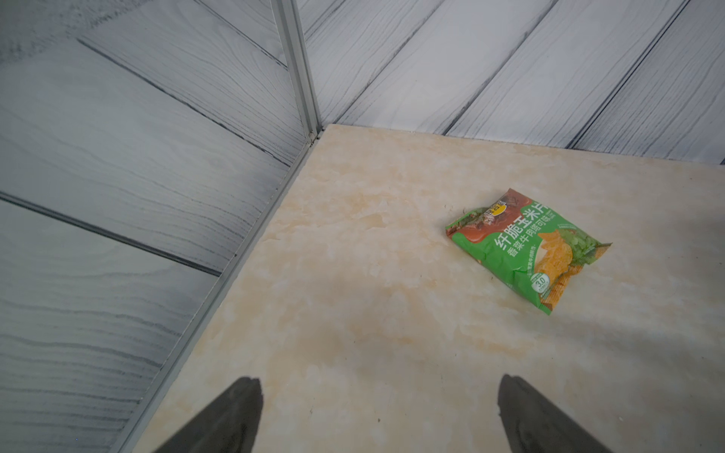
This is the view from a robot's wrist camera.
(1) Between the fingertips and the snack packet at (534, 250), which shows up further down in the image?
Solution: the fingertips
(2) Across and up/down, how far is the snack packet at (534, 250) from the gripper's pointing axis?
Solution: right by 17.9 cm; down by 4.7 cm
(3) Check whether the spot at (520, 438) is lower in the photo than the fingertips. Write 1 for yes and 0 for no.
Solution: 1
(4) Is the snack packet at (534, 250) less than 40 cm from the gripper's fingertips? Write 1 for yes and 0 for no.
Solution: 1
